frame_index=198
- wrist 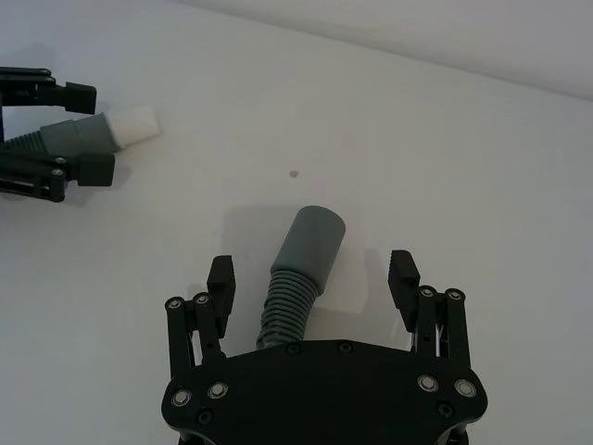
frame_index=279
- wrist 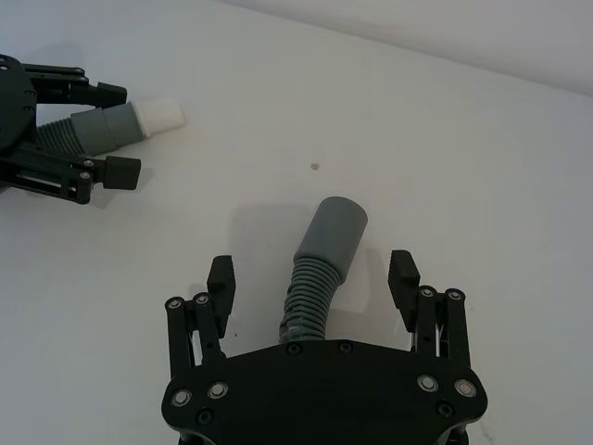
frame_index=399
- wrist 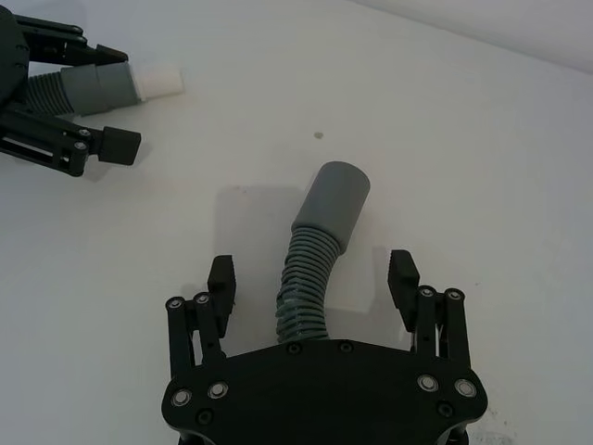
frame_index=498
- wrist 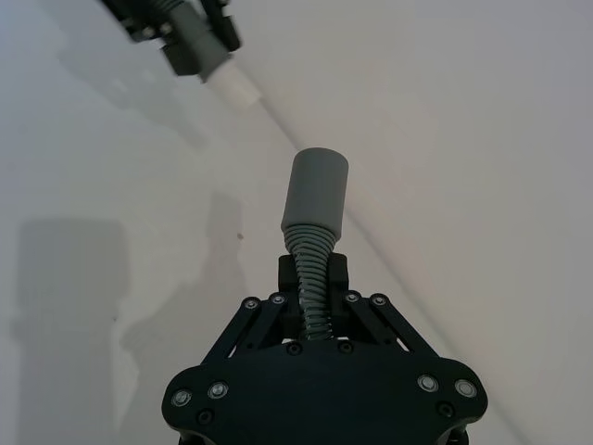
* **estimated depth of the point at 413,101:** 0.382 m
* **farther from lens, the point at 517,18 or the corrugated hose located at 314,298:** the point at 517,18
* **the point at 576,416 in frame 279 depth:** 0.172 m
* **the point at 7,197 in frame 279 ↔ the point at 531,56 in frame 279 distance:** 0.410 m
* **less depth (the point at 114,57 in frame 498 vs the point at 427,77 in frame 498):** the point at 114,57 in frame 498
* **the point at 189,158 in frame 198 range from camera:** 0.250 m
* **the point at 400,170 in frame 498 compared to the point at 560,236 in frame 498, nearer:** the point at 560,236 in frame 498
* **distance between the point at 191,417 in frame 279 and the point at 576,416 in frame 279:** 0.181 m
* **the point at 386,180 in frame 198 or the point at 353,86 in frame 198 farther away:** the point at 353,86 in frame 198
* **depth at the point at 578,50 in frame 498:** 0.292 m
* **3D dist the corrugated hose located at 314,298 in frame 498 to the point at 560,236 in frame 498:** 0.295 m
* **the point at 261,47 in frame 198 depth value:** 0.334 m
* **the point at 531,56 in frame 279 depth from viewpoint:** 0.307 m
